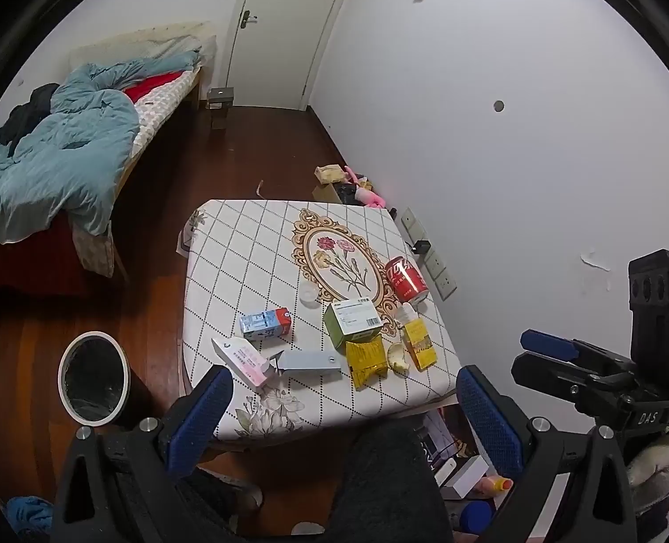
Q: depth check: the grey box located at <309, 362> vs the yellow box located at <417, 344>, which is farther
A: Of the grey box located at <309, 362> and the yellow box located at <417, 344>, the more remote from the camera is the yellow box.
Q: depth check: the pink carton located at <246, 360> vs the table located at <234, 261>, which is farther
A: Of the pink carton located at <246, 360> and the table located at <234, 261>, the more remote from the camera is the table.
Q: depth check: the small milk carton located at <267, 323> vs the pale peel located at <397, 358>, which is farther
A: Of the small milk carton located at <267, 323> and the pale peel located at <397, 358>, the more remote from the camera is the pale peel.
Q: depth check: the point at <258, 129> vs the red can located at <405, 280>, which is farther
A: Of the point at <258, 129> and the red can located at <405, 280>, the more remote from the camera is the point at <258, 129>.
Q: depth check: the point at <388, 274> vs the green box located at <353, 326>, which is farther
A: Of the point at <388, 274> and the green box located at <353, 326>, the more remote from the camera is the point at <388, 274>.
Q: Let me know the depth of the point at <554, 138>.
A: The point at <554, 138> is at a depth of 19.7 in.
